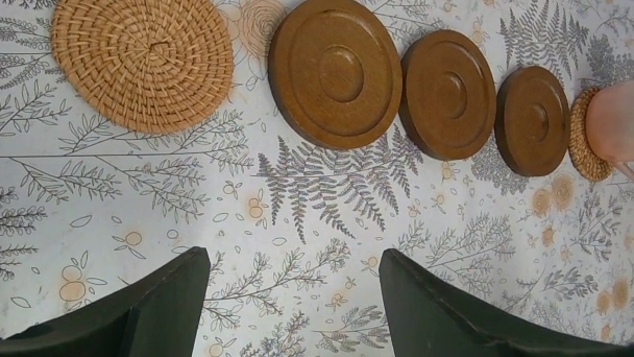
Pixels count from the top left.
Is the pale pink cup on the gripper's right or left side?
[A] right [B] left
A
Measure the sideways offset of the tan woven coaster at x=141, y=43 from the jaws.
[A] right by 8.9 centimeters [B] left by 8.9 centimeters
B
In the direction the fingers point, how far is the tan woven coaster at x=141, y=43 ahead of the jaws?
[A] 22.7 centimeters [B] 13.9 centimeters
B
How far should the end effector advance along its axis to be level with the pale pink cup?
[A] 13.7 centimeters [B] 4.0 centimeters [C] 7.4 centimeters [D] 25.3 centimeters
D
